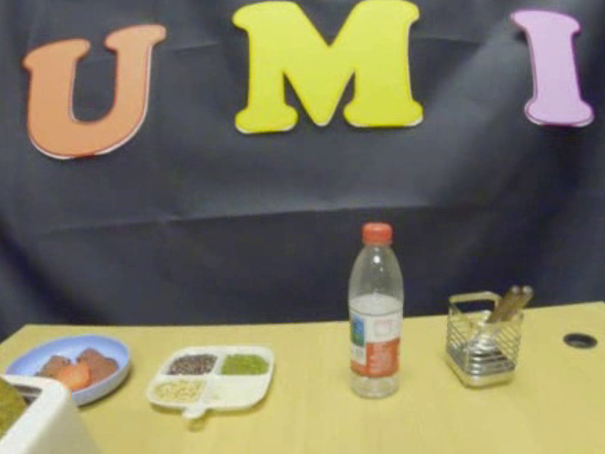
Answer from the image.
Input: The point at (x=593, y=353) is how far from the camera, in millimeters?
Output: Its depth is about 559 millimeters.
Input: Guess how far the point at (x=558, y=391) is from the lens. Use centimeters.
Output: Depth: 46.9 centimeters.
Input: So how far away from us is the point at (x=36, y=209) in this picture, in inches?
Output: I'd estimate 32.3 inches.
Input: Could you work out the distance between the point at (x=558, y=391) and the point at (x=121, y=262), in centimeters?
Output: Best guess: 81.2 centimeters.
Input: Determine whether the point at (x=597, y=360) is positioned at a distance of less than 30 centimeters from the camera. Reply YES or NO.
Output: NO.
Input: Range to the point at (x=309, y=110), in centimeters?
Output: 83.9 centimeters.
